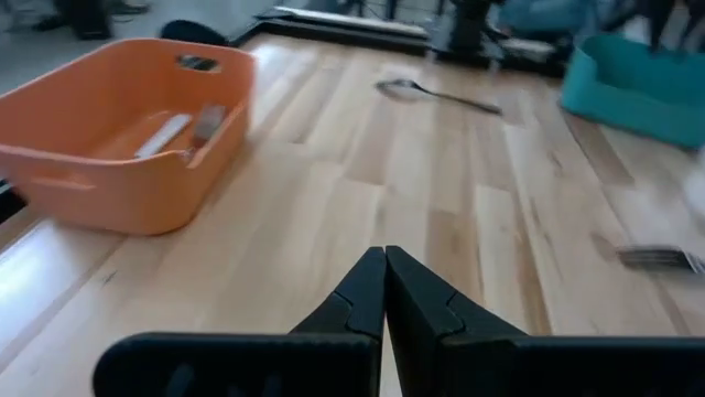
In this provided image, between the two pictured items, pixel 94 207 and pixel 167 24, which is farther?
pixel 167 24

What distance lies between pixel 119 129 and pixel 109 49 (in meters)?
0.075

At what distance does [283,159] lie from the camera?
0.359m

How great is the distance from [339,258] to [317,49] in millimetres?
456

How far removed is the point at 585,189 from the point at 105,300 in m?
0.426

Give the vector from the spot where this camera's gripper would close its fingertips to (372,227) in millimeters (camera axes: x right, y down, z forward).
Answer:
(5, 3, 187)

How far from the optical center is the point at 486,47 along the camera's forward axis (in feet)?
2.006

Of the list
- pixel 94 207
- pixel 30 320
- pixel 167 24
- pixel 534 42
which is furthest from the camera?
pixel 534 42

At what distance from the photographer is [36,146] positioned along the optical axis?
27.6 centimetres

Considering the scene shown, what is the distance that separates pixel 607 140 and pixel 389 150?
28.8 centimetres

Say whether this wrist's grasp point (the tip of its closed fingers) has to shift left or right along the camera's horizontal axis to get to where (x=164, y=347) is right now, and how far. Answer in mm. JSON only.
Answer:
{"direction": "left", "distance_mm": 28}

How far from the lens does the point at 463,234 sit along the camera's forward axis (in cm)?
30.0

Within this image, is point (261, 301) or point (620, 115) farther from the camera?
point (620, 115)

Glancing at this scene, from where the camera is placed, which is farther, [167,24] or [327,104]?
[167,24]

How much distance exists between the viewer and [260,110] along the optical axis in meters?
0.430

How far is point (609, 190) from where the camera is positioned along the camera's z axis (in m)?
0.364

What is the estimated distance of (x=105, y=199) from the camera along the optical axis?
0.238 metres

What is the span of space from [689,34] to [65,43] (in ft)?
11.743

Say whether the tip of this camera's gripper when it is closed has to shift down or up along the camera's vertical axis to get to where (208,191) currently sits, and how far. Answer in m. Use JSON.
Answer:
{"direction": "up", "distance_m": 0.028}

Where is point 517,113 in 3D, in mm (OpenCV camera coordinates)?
(221, -121, 484)

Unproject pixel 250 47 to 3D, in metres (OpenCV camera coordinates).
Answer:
(-0.172, -0.253, 0.584)

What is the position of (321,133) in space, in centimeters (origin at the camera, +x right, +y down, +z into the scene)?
(-3.8, -7.6, 40.2)

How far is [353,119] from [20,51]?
330.0 centimetres

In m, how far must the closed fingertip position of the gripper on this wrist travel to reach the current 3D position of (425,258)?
0.174

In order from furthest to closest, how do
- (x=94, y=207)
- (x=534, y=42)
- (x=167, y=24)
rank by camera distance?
1. (x=534, y=42)
2. (x=167, y=24)
3. (x=94, y=207)

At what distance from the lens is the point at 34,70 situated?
231.0 centimetres

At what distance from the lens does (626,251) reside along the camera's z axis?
0.299m
